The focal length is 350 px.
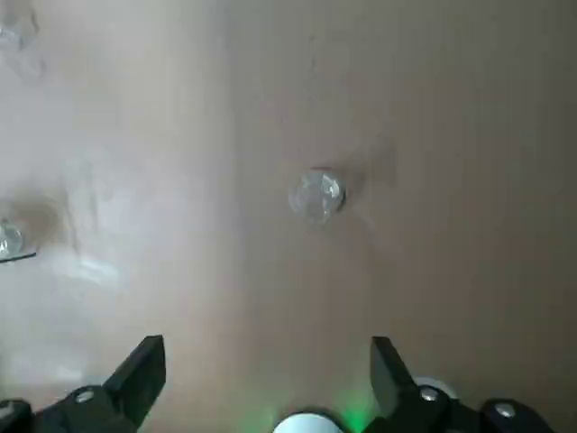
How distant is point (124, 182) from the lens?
604 mm

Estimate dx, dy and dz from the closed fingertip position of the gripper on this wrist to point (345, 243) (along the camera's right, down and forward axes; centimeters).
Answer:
(10.5, -1.1, 45.0)

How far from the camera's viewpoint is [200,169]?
0.593 meters

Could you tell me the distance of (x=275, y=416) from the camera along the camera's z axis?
68.6 centimetres

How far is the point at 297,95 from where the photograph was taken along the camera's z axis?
559 millimetres

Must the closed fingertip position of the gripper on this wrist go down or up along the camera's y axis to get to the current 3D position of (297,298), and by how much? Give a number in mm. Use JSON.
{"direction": "down", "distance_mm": 90}

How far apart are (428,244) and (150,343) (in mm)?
554

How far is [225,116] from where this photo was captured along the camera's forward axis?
1.878 feet

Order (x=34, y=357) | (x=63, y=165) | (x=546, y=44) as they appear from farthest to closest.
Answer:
(x=34, y=357)
(x=63, y=165)
(x=546, y=44)

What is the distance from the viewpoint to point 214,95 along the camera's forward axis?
0.566 meters

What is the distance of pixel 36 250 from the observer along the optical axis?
638mm

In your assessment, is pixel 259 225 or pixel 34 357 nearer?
pixel 259 225

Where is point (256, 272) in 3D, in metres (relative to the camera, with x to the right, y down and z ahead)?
(-0.060, 0.098, 0.626)

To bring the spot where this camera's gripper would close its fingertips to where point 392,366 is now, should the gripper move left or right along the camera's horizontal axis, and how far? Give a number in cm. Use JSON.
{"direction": "right", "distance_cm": 4.2}

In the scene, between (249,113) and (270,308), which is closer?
(249,113)

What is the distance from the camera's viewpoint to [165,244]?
0.624 m

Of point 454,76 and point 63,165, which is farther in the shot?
point 63,165

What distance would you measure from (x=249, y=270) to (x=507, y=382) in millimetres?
523

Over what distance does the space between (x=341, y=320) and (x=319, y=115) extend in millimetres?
363

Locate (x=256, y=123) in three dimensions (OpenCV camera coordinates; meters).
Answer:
(-0.054, -0.155, 0.572)

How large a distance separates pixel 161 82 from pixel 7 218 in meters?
0.381

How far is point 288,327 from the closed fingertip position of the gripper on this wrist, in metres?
0.512

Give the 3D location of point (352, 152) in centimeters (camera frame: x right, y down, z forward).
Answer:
(10.2, -10.8, 57.3)

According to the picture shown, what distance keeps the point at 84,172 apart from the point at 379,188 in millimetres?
508

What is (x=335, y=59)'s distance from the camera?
545mm

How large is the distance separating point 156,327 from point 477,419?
25.94 inches

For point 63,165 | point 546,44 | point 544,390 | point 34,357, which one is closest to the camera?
point 546,44
